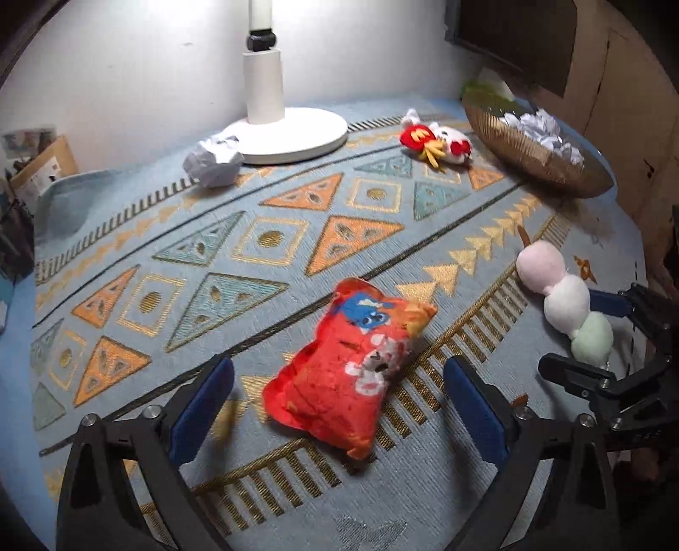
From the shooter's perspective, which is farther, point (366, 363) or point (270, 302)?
point (270, 302)

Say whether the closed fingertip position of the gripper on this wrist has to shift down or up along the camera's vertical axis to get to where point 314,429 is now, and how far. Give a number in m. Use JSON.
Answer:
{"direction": "down", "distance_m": 0.027}

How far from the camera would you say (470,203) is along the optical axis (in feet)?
0.710

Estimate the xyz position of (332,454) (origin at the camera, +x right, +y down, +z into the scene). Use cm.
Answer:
(-0.2, 8.0, 10.3)

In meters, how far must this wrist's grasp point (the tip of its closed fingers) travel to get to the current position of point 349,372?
0.031

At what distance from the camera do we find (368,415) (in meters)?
0.092

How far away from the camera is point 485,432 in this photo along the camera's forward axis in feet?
0.223

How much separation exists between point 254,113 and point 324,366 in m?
0.306

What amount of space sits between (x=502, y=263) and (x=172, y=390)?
240 mm

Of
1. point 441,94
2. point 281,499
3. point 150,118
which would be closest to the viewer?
point 281,499

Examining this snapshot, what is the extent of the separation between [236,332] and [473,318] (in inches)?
5.60

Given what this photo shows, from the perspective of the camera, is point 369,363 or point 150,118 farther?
point 150,118

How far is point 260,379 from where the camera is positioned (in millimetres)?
123

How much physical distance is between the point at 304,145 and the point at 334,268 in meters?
0.149

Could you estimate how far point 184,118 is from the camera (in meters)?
0.255

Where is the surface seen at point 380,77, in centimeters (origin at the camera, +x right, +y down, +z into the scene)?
(8.1, -38.0, 36.8)

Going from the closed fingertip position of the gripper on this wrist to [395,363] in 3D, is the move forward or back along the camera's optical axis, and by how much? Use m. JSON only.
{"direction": "back", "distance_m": 0.025}

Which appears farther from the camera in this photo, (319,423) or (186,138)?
(186,138)

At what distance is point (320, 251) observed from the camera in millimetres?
174

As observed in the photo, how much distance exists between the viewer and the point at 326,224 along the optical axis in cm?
18.9

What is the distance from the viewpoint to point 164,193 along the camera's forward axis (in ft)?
0.711

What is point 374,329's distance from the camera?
0.112m

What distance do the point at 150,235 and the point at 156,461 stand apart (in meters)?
0.201

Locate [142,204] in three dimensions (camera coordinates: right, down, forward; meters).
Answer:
(-0.204, -0.083, 0.209)

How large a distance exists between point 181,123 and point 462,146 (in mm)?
355

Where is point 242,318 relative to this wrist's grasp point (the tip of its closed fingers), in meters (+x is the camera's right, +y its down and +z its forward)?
(-0.054, -0.014, 0.012)

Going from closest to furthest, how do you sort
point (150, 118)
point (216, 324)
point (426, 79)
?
point (216, 324) < point (150, 118) < point (426, 79)
